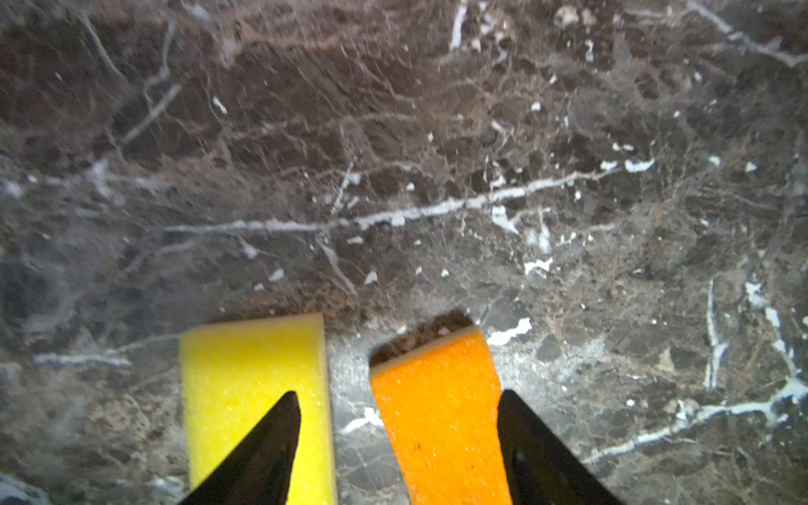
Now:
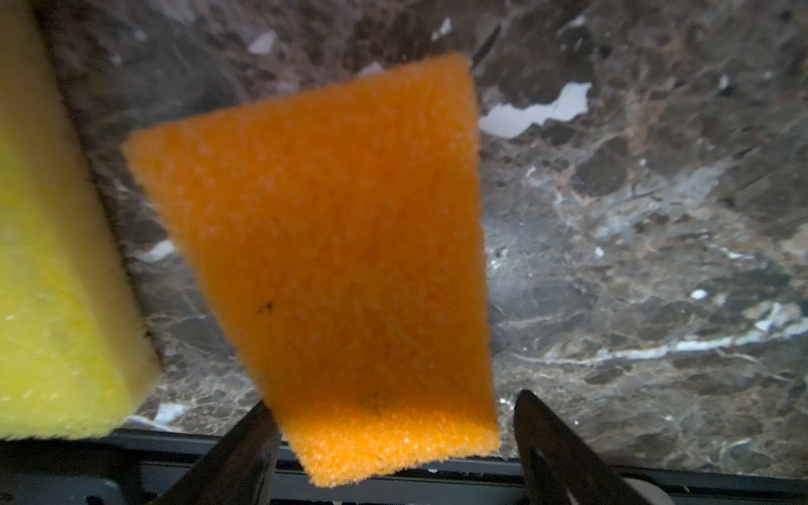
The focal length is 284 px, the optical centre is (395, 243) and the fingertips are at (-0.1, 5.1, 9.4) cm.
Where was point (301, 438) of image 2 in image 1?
out of view
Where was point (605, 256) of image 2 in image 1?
[568, 390]
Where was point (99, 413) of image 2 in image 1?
out of view
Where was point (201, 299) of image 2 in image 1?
[366, 452]
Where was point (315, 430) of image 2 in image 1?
out of view
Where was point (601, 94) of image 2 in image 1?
[535, 320]
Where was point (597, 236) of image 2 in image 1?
[559, 380]
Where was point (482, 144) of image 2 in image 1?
[492, 349]
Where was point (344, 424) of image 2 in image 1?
out of view
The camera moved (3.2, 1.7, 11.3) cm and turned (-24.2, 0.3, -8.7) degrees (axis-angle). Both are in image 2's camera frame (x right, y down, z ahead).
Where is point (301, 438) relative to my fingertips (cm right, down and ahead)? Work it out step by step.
In image 1: out of view, so can't triangulate
Depth ≈ 8.4 cm
Right of the camera ≈ -2.8 cm
Down from the camera ≈ 5.4 cm
Offset = (right, down, depth) - fingertips = (-2.8, 5.4, 8.4) - (-0.1, 5.1, 9.4) = (-2.7, 0.3, -1.0) cm
Is that point where the fingertips would close? maybe
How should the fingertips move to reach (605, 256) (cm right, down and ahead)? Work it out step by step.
In image 1: (568, 390)
Lens distortion: small, but non-square pixels can throw off triangulation
Depth ≈ 9.6 cm
Right of the camera = (x - centre x) × depth / focal length = (605 - 395) × 9.6 / 284 = 7.1 cm
Down from the camera = (y - centre y) × depth / focal length = (256 - 243) × 9.6 / 284 = 0.4 cm
Offset = (right, down, depth) - fingertips = (7.1, 0.4, 9.6) - (-0.1, 5.1, 9.4) = (7.2, -4.7, 0.2) cm
Is that point where the fingertips would close? no
